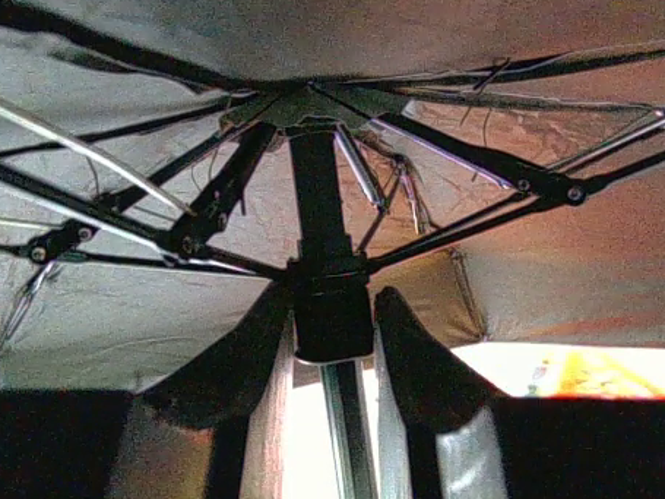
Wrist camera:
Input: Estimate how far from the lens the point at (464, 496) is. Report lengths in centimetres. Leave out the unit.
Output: 5.5
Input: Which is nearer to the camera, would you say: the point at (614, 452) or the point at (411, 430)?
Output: point at (614, 452)
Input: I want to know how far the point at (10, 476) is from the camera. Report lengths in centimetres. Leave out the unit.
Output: 3.3
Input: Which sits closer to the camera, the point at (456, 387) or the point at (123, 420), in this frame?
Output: point at (123, 420)
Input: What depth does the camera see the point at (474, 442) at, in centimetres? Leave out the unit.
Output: 4.6
